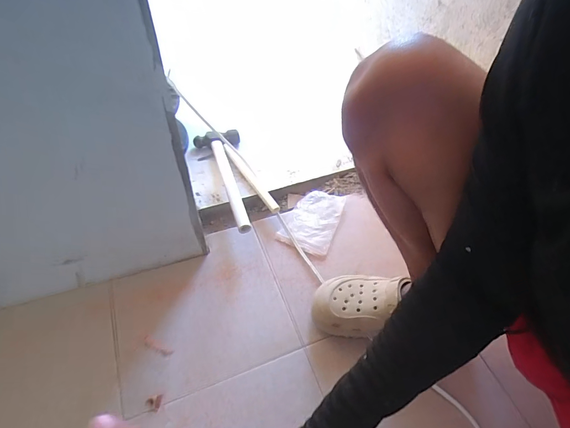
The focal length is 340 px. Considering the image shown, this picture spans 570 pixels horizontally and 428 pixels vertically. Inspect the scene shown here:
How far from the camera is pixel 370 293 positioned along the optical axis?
59.0cm

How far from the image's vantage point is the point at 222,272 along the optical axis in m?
0.679

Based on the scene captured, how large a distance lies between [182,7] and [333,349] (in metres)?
1.026

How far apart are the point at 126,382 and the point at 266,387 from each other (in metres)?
0.219

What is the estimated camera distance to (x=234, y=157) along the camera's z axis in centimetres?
79.0

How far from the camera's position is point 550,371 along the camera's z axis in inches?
15.06

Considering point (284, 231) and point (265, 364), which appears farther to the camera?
point (284, 231)

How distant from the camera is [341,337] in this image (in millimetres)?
604

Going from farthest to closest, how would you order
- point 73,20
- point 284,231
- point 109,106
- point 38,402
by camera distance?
point 284,231 > point 38,402 > point 109,106 > point 73,20

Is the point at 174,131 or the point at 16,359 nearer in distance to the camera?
the point at 174,131

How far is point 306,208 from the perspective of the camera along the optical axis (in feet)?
2.488

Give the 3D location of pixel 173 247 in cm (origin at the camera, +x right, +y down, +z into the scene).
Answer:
(-20.1, 6.2, 63.8)

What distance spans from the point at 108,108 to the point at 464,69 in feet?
1.299

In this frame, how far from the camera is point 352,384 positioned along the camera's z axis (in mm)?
369

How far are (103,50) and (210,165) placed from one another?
417mm

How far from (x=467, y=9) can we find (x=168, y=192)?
67.5cm

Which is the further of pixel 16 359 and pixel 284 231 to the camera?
pixel 284 231

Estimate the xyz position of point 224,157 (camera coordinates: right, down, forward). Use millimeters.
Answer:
(-135, -127, 798)

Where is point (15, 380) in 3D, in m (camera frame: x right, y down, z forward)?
(-0.403, 0.251, 0.541)

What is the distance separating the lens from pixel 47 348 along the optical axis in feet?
1.875

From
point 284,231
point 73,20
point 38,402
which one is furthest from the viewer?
point 284,231

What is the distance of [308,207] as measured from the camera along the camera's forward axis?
2.492 ft

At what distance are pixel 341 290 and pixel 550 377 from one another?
31.1 centimetres
